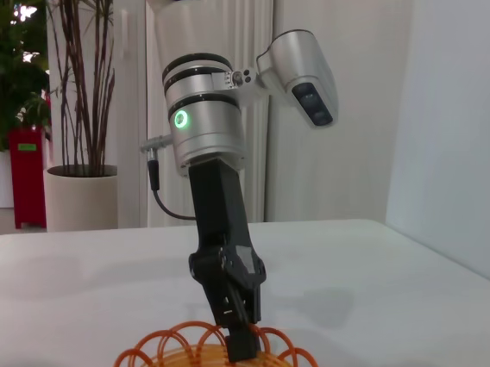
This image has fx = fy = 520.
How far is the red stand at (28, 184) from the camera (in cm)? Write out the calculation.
Real span ~ 49.4 cm
Edge pixels: (25, 129), (31, 223)
Apparent span = sqrt((31 - 25)**2 + (223 - 129)**2) = 94 px
Depth = focal length * real span / apparent span = 520 * 49.4 / 94 = 273.3 cm
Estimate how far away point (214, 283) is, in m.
0.345
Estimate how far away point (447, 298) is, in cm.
58.2
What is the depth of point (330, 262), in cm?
67.6
